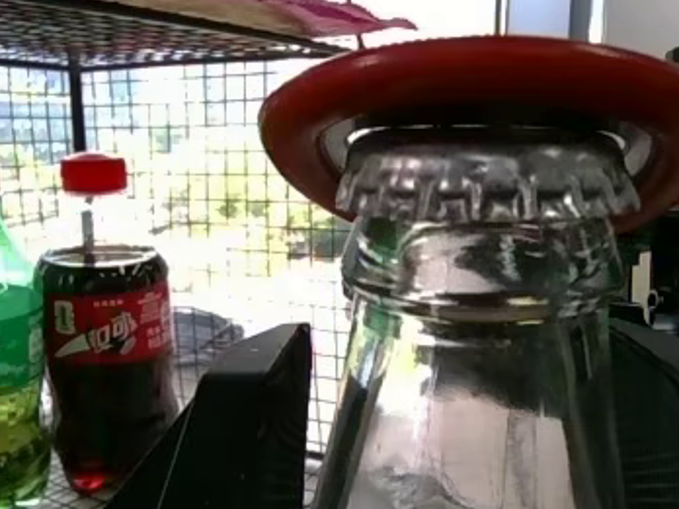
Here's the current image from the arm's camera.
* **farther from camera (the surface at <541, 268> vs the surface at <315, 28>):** the surface at <315, 28>
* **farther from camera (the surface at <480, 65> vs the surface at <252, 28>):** the surface at <252, 28>
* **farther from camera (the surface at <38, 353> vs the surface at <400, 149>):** the surface at <38, 353>
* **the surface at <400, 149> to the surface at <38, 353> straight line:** 29.4 cm
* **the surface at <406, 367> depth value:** 8.1 cm
